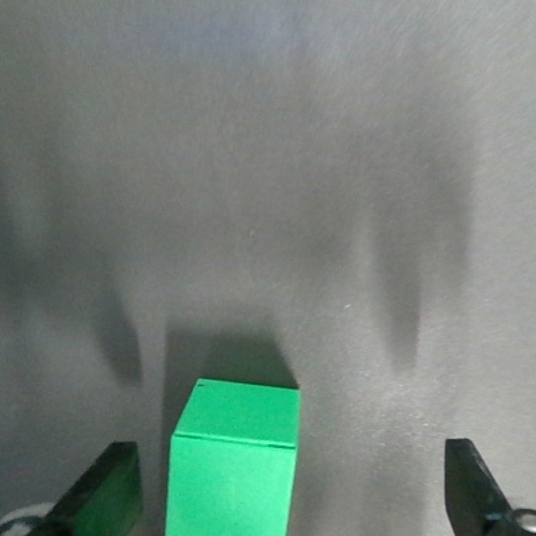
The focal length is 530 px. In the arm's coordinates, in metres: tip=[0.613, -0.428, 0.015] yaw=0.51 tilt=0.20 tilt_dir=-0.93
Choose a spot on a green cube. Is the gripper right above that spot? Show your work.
Green cube: pixel (234, 463)
Spot straight below the gripper: (294, 475)
Offset right in the image ≈ -0.015 m
Offset up in the image ≈ 0.019 m
Image right, in the arm's axes = (cos(yaw), sin(yaw)) = (cos(0.51), sin(0.51)) = (0.873, 0.488)
Image up, in the arm's axes = (-sin(yaw), cos(yaw)) = (-0.488, 0.873)
Move = offset right · image right + offset up · image up = -0.015 · (0.873, 0.488) + 0.019 · (-0.488, 0.873) = (-0.022, 0.009) m
New position = tip + move = (0.613, -0.428) + (-0.022, 0.009) = (0.591, -0.419) m
Distance to move = √((-0.022)² + 0.009²) = 0.024 m
Lined up (within 0.02 m)? 0.024 ≥ 0.02, so no
